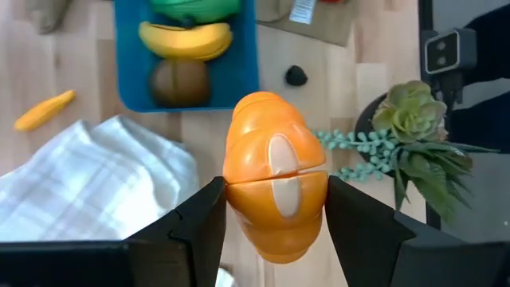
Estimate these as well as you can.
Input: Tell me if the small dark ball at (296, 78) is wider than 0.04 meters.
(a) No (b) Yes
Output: (a)
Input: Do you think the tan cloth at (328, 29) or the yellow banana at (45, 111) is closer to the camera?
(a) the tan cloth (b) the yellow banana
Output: (b)
